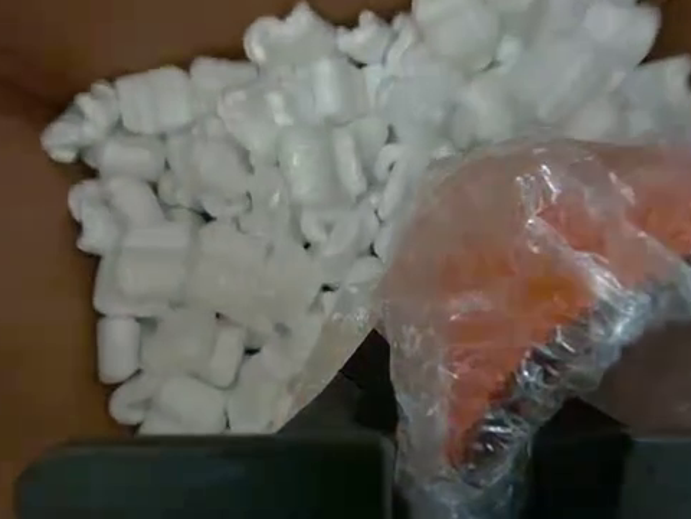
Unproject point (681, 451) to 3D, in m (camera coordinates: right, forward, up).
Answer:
(0.026, 0.033, -0.015)

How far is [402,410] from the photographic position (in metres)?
0.064

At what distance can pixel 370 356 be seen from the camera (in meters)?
0.080

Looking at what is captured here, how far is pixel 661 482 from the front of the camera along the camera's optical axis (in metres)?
0.034

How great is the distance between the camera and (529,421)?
5.8 cm

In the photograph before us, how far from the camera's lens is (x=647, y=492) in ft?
0.112

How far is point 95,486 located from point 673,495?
45mm

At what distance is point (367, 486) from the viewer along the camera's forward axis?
0.036 meters

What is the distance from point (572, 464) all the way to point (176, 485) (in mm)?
35

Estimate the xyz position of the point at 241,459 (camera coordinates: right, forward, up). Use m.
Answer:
(-0.008, 0.036, -0.015)

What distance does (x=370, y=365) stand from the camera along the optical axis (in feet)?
0.252

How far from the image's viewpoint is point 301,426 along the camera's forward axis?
5.9 cm
